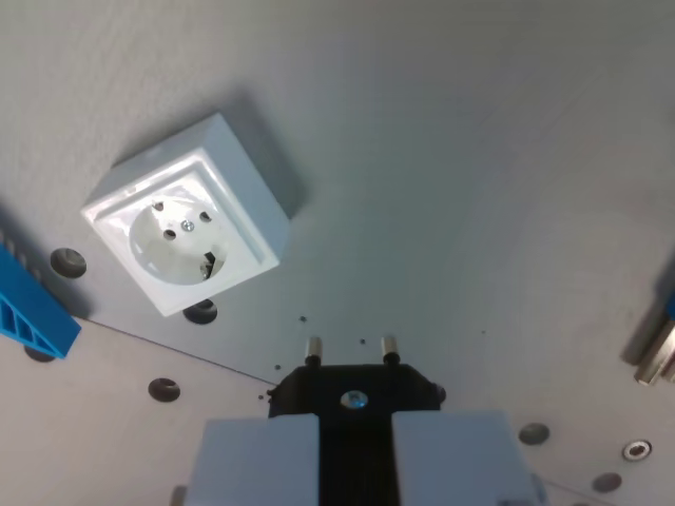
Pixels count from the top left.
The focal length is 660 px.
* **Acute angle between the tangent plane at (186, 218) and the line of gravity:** 82°
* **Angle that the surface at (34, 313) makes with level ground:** 86°
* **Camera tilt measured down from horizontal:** 62°
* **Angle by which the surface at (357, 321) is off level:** 0°
